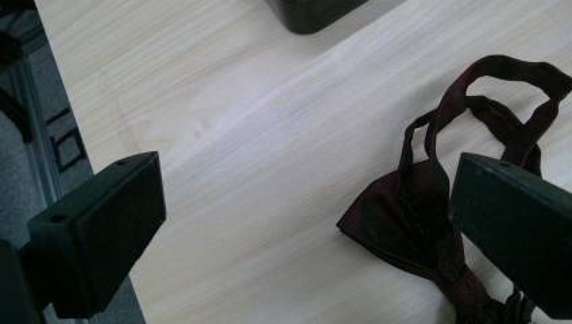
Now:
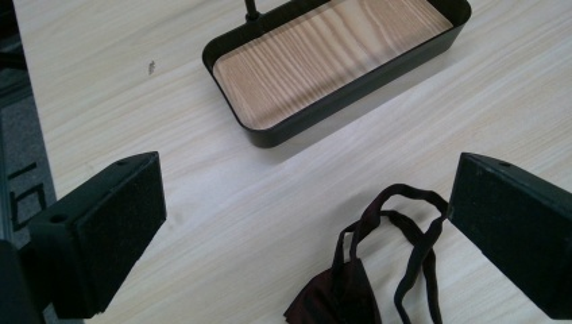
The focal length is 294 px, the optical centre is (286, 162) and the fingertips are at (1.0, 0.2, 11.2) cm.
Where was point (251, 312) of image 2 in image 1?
[296, 224]
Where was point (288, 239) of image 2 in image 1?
[338, 141]
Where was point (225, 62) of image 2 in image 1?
out of view
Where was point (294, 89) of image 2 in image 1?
out of view
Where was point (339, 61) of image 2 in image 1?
out of view
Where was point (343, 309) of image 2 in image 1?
[416, 214]
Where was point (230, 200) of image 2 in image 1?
[264, 99]
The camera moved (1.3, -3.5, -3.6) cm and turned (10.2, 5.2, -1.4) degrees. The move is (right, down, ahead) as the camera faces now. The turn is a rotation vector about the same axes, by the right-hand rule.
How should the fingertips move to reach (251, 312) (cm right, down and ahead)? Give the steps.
Match in image 1: (296, 224)
Lens distortion: small
Without the rotation = (296, 224) rotated by (-10.2, -5.2, 1.4) degrees = (267, 281)
Disparity in y = 281 - 312 = -31 px
Pixels from centre = 281 - 162 = 119 px
Depth = (focal length * move down - pixels from centre * move ahead) / disparity = (294 * (-3.5) - 119 * (-3.6)) / (-31) = (-1029 - (-428.4)) / (-31) = -600.6 / (-31) = 19.4 cm
Right of the camera = (x - centre x) * depth / focal length = (251 - 286) * 19.4 / 294 = -2.3 cm
Down from the camera = (y - centre y) * depth / focal length = (312 - 162) * 19.4 / 294 = 9.9 cm
Offset = (right, down, depth) - fingertips = (-2.3, 9.9, 19.4) - (1.0, 0.2, 11.2) = (-3.3, 9.7, 8.2) cm
If I closed now, would that point be between the fingertips? no
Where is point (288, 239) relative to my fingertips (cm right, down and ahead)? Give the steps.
Match in image 1: (338, 141)
Lens distortion: small
Without the rotation = (338, 141) rotated by (-10.2, -5.2, 1.4) degrees = (311, 194)
Disparity in y = 194 - 239 = -45 px
Pixels from centre = 194 - 162 = 32 px
Depth = (focal length * move down - pixels from centre * move ahead) / disparity = (294 * (-3.5) - 32 * (-3.6)) / (-45) = (-1029 - (-115.2)) / (-45) = -913.8 / (-45) = 20.3 cm
Right of the camera = (x - centre x) * depth / focal length = (288 - 286) * 20.3 / 294 = 0.1 cm
Down from the camera = (y - centre y) * depth / focal length = (239 - 162) * 20.3 / 294 = 5.3 cm
Offset = (right, down, depth) - fingertips = (0.1, 5.3, 20.3) - (1.0, 0.2, 11.2) = (-0.9, 5.1, 9.1) cm
If I closed now, would that point be between the fingertips? no
